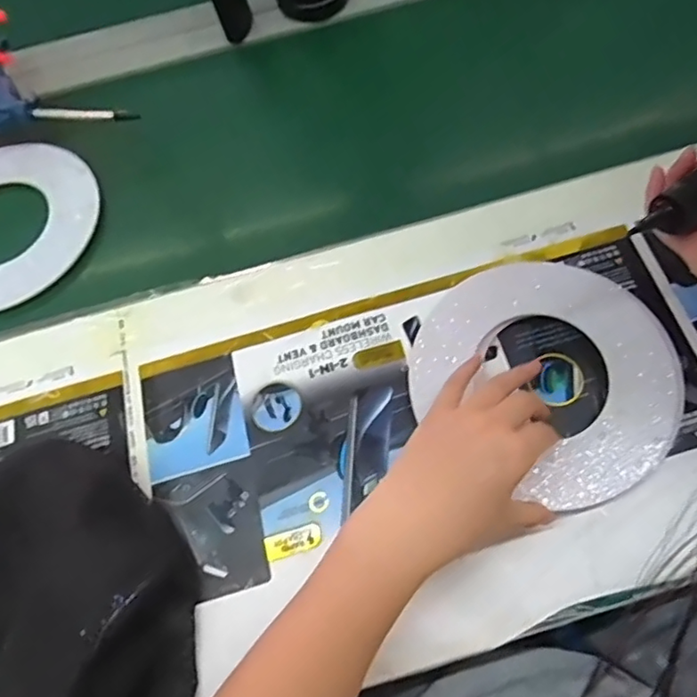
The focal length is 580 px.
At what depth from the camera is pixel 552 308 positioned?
0.449m

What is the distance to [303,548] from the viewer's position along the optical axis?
16.86 inches

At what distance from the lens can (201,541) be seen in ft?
1.446

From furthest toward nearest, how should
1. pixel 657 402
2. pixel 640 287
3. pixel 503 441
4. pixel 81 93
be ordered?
pixel 81 93, pixel 640 287, pixel 657 402, pixel 503 441

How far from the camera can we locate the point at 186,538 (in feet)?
1.453

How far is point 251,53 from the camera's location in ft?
2.057

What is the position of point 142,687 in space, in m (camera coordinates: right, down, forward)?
(-0.128, 0.214, 0.384)

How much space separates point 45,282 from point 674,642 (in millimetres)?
648

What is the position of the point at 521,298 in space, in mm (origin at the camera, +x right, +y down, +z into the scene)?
(142, -41, 458)

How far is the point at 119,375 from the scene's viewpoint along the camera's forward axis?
1.653 ft

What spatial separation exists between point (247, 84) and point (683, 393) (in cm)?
52.7

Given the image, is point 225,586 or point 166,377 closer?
point 225,586

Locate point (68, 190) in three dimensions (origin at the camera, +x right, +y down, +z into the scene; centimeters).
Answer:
(-27.7, -15.9, 59.7)

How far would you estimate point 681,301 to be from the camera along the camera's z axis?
1.481 ft

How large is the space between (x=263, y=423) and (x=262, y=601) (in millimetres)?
129

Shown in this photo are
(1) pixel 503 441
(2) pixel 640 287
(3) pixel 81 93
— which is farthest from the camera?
(3) pixel 81 93

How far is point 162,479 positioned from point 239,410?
7.6cm

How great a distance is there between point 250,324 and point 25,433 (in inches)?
7.86

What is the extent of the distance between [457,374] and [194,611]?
0.248 meters

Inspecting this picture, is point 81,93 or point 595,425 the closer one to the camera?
point 595,425

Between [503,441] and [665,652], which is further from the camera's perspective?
[665,652]

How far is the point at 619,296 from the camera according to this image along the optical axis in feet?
1.468

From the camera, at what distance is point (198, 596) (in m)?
0.426
